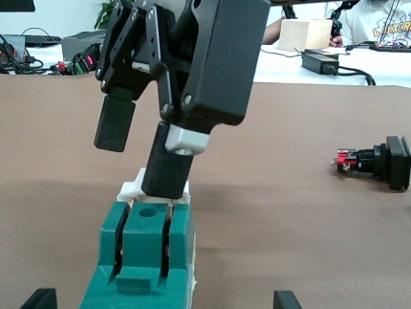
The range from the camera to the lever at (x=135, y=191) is 0.197 metres.
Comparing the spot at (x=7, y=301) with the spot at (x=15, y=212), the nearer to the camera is the spot at (x=7, y=301).
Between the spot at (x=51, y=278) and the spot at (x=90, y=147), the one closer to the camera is the spot at (x=51, y=278).
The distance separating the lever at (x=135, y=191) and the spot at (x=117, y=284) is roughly 0.057 metres.
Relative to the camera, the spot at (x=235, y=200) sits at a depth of 0.293 metres.
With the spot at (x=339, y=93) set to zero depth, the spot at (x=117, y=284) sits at -0.494 metres.
